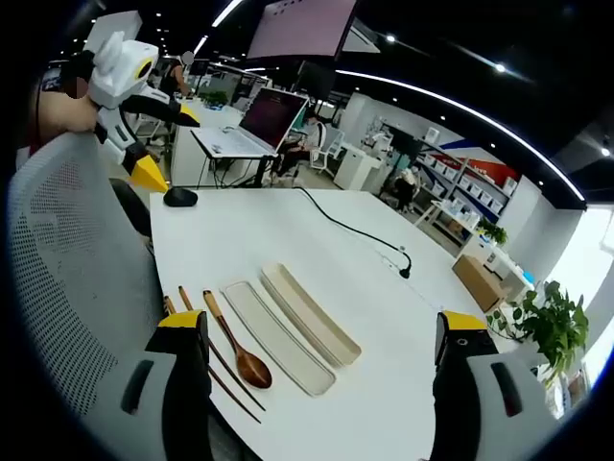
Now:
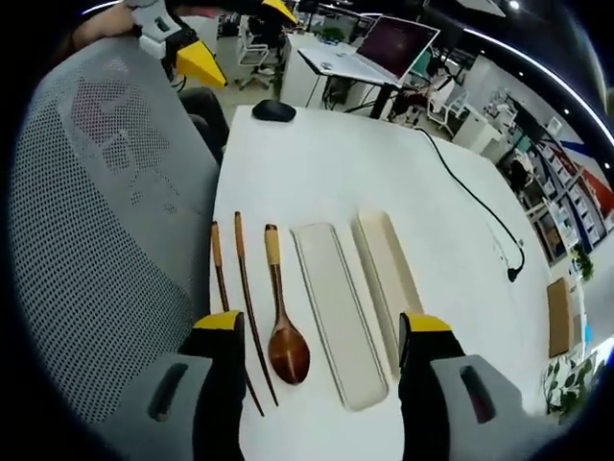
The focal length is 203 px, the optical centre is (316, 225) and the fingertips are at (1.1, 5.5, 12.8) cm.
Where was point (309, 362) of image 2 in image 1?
[269, 372]
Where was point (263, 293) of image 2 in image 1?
[219, 336]
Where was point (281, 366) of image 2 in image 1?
[252, 378]
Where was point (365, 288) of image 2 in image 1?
[285, 319]
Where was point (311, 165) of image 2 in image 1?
[219, 240]
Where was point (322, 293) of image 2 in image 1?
[258, 327]
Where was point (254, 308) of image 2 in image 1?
[217, 348]
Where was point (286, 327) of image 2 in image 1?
[244, 354]
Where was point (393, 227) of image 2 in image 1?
[289, 272]
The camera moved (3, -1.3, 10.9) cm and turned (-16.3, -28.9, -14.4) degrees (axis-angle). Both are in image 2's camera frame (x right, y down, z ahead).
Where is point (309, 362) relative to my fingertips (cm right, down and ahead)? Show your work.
In image 1: (269, 372)
Lens distortion: too large to triangulate
Depth by eye: about 16.7 cm
Right of the camera: about -0.7 cm
Down from the camera: about 13.5 cm
Offset = (right, down, depth) - fingertips = (-0.7, 13.5, 16.7) - (1.1, 5.5, 12.8) = (-1.8, 8.0, 3.9) cm
Between the fingers? no
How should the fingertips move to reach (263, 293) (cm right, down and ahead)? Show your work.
In image 1: (219, 336)
Lens distortion: too large to triangulate
Depth by eye: about 20.7 cm
Right of the camera: about -5.8 cm
Down from the camera: about 7.4 cm
Offset = (right, down, depth) - fingertips = (-5.8, 7.4, 20.7) - (1.1, 5.5, 12.8) = (-6.9, 1.9, 7.9) cm
Between the fingers? no
